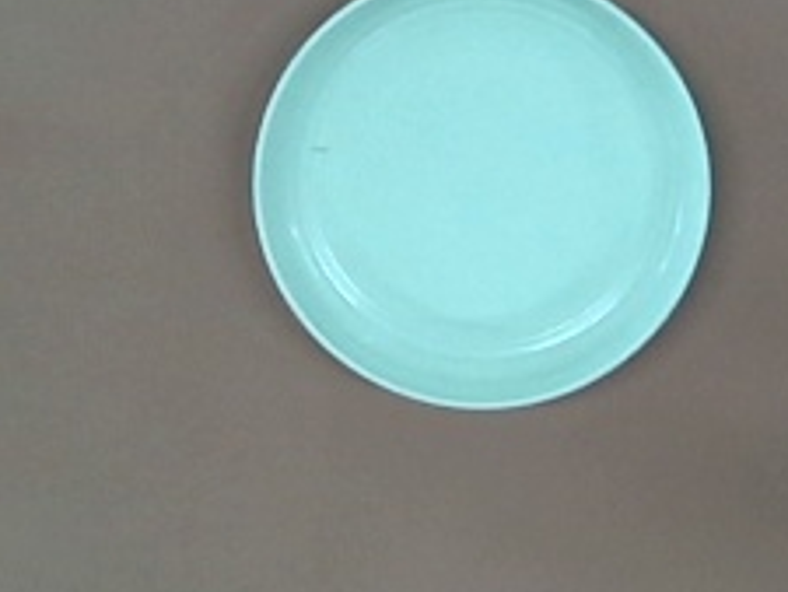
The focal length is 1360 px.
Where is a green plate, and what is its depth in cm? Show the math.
Location: (481, 169)
Edges: (253, 187), (709, 187)
Size in pixels = 709 - 253 = 456 px
True size: about 19.9 cm
Depth = focal length * true size / size in pixels = 1360 * 19.9 / 456 = 59.4 cm
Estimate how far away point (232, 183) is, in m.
0.620
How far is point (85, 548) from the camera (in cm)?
66.3
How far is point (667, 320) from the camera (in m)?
0.628
